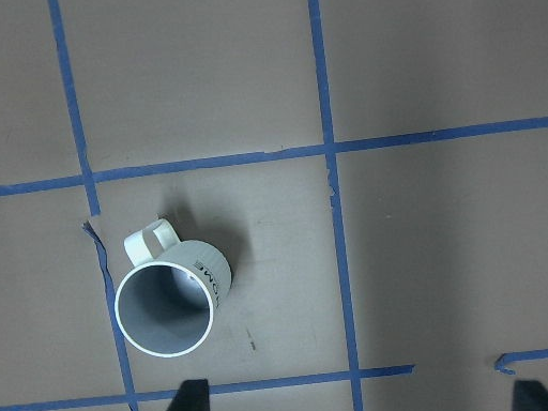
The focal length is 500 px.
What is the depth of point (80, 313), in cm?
51.8
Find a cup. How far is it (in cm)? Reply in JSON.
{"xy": [177, 286], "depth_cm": 51.0}
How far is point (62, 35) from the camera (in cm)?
46.7
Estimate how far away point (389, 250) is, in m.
0.502
